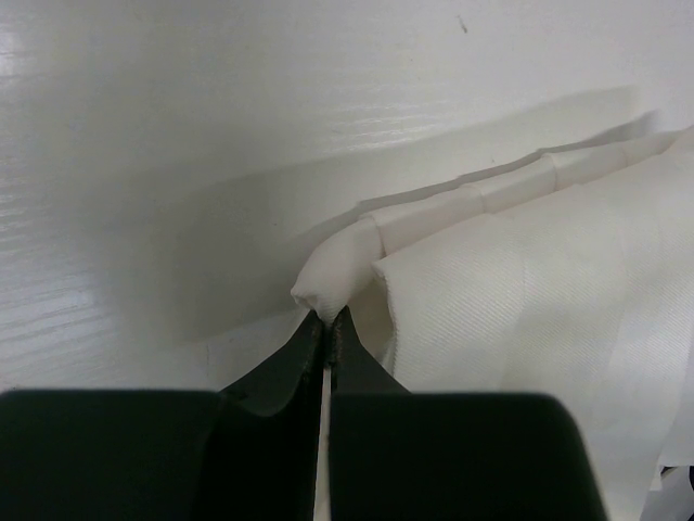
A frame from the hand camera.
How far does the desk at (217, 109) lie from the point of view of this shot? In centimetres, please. 11.2
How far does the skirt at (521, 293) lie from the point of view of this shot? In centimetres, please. 14.7
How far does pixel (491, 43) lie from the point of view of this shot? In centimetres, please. 14.4
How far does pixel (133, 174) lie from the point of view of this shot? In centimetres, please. 10.9
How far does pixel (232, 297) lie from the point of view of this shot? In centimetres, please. 13.8
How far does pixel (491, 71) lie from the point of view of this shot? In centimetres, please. 14.9
